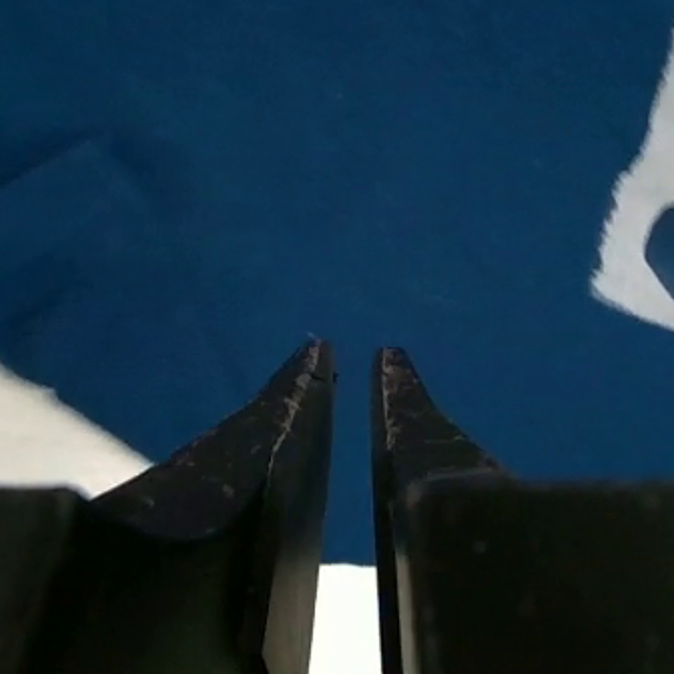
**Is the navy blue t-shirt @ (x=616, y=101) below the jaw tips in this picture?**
No.

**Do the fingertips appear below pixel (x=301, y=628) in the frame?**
No.

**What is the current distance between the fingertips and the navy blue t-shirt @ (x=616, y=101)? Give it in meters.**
~0.203 m.

